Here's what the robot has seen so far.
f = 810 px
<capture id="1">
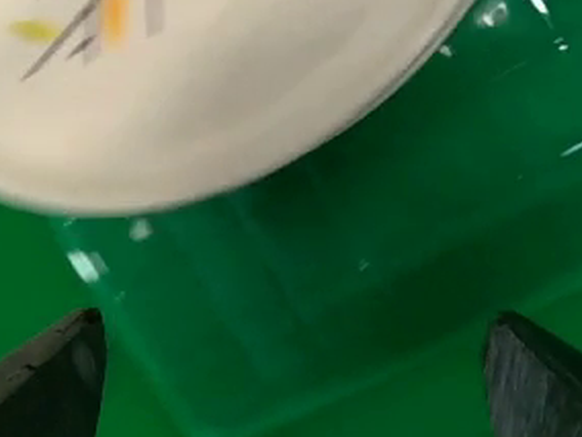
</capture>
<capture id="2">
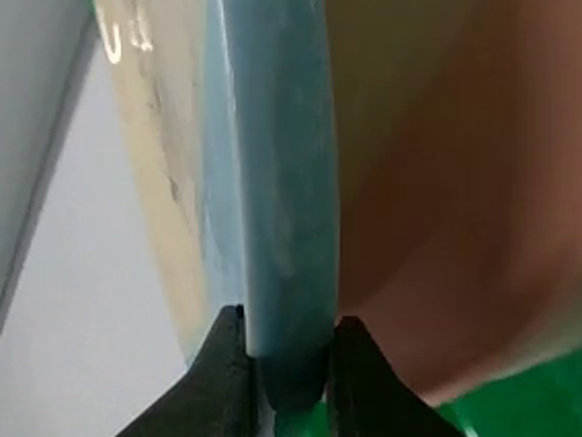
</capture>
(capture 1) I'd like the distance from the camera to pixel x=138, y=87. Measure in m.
approximately 0.169 m
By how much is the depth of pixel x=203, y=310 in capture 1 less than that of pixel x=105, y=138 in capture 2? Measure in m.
0.261 m
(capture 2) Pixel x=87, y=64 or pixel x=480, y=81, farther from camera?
pixel x=87, y=64
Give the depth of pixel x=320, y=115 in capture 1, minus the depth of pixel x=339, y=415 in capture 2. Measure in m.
0.065 m
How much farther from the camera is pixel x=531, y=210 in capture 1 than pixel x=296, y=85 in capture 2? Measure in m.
0.109 m
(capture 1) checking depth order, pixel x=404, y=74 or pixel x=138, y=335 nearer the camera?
pixel x=404, y=74
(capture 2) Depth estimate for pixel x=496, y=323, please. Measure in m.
approximately 0.170 m
